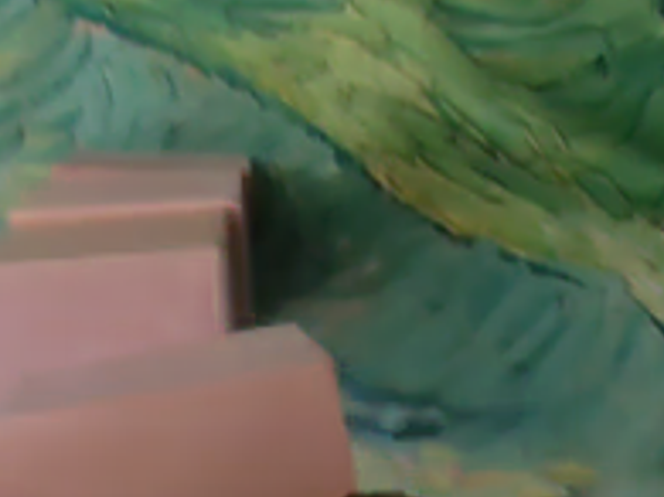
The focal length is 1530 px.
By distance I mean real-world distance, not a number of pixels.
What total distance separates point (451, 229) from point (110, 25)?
0.428 ft

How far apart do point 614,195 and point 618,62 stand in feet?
0.141

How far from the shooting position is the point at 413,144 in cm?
50.4

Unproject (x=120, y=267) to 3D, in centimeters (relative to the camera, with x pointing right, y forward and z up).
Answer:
(-4.6, 33.2, -0.4)

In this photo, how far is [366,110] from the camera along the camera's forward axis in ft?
1.649

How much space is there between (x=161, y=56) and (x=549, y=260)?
144 mm

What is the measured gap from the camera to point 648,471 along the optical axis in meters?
0.525

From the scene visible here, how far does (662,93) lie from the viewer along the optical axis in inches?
19.96

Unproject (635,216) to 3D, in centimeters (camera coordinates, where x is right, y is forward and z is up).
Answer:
(9.8, 51.2, 1.1)

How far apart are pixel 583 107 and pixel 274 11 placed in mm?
105

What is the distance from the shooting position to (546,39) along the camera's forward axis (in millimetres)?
502

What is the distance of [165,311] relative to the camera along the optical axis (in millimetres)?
334

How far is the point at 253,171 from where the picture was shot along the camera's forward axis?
0.506 meters

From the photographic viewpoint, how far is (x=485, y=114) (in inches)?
19.74

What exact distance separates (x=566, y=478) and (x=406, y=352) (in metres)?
0.066

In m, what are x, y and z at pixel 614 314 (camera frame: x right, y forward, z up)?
(0.092, 0.517, -0.021)

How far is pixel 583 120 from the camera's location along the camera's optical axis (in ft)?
1.660
